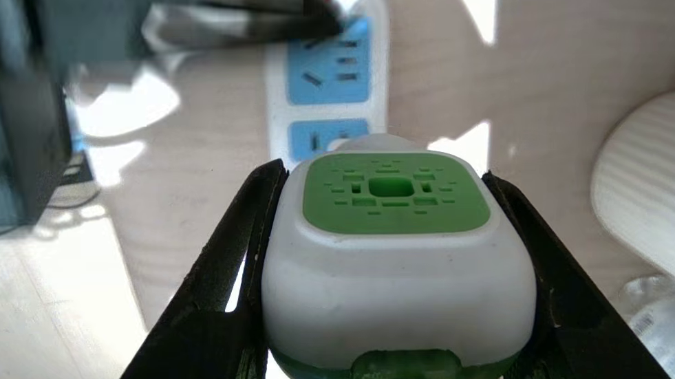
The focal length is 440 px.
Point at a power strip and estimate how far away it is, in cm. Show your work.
Pixel: (349, 61)
Endpoints: (265, 77), (388, 71)
Size in pixels = sqrt((388 - 265)^2 + (77 - 71)^2) = 123 px
Real size ≈ 6.0 cm
Depth = focal length * real size / size in pixels = 440 * 6.0 / 123 = 21.5 cm
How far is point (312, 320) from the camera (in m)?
0.075
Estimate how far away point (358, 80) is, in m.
0.210
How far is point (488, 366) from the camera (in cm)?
7.7
